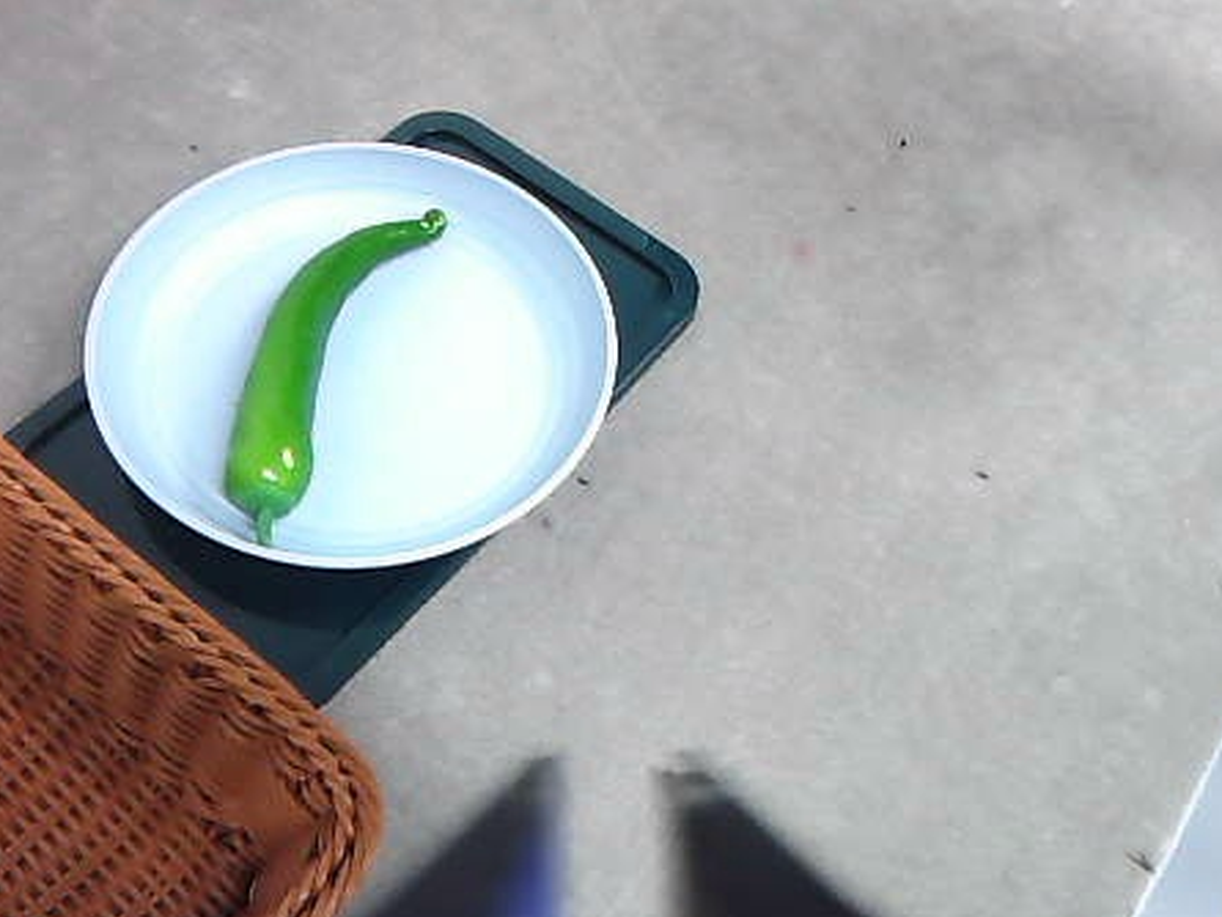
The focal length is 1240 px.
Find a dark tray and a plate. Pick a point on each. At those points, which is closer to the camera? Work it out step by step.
Dark tray: at (317, 621), depth ≈ 45.6 cm
Plate: at (470, 355), depth ≈ 51.9 cm
Comparison: 45.6 < 51.9
Closer to the camera: dark tray
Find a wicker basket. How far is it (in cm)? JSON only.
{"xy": [91, 822], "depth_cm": 40.4}
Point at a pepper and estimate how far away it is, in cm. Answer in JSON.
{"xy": [270, 470], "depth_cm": 45.4}
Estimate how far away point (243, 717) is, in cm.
37.9
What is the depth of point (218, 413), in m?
0.492
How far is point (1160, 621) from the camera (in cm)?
49.4
